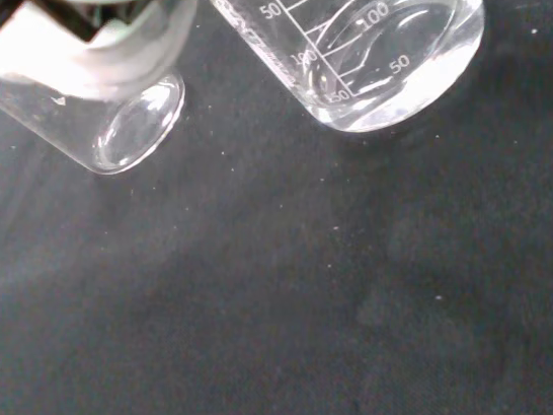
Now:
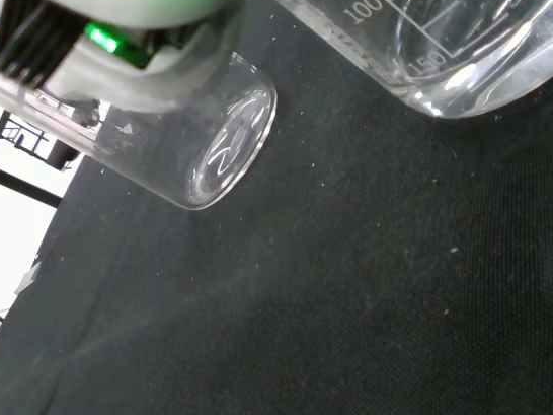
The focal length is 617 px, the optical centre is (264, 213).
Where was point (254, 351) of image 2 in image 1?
[178, 290]
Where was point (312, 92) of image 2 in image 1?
[219, 92]
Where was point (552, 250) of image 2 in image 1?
[395, 233]
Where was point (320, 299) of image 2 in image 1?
[234, 255]
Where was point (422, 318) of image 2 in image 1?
[313, 269]
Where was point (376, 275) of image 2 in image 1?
[279, 240]
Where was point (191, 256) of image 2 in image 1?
[103, 214]
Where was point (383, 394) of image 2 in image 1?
[285, 316]
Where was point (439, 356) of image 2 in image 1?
[323, 293]
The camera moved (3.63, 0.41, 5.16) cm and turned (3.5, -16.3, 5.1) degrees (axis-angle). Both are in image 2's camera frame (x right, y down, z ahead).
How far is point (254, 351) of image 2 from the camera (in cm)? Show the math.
In image 1: (178, 290)
Lens distortion: small
With the camera's turn undone = (178, 290) rotated by (-3.5, 16.3, -5.1) degrees = (364, 329)
Disparity in x = 364 - 254 = 110 px
Pixels from centre = 364 - 264 = 100 px
Depth = (focal length · move right - pixels from centre · move ahead) / disparity = (617 · 3.63 - 100 · 5.16) / 110 = (2239.71 - 516) / 110 = 1723.71 / 110 = 15.7 cm
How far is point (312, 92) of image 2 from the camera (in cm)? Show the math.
In image 1: (219, 92)
Lens distortion: small
With the camera's turn undone = (219, 92) rotated by (-3.5, 16.3, -5.1) degrees = (387, 126)
Disparity in x = 387 - 312 = 75 px
Pixels from centre = 387 - 264 = 123 px
Depth = (focal length · move right - pixels from centre · move ahead) / disparity = (617 · 3.63 - 123 · 5.16) / 75 = (2239.71 - 634.68) / 75 = 1605.03 / 75 = 21.4 cm
